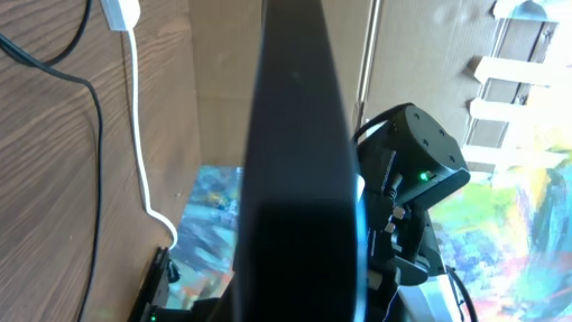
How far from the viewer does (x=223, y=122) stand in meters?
0.990

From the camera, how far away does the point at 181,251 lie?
1.216 metres

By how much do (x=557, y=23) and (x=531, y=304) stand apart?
1044 millimetres

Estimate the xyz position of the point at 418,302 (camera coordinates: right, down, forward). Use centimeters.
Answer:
(13.7, 14.6, 38.9)

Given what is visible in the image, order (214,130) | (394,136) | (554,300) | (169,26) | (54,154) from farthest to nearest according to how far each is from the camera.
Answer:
(554,300), (214,130), (169,26), (54,154), (394,136)

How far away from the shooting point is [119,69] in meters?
0.485

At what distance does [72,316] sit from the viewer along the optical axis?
39.7cm

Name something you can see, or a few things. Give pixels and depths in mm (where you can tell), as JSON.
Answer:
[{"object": "phone", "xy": [301, 159]}, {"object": "cardboard wall", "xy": [242, 48], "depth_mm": 893}]

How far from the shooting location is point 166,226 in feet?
2.361

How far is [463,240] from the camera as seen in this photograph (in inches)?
49.32

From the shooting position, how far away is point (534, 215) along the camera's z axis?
1.204m

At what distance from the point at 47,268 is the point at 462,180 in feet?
1.252

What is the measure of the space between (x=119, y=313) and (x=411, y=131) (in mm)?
486

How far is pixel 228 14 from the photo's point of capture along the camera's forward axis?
850 millimetres

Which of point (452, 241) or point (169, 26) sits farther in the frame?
point (452, 241)

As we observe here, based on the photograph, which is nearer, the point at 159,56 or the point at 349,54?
the point at 159,56

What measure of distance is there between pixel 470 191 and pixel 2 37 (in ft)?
3.898

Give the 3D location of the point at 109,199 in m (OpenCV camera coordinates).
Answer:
(-0.235, 0.051, 0.473)
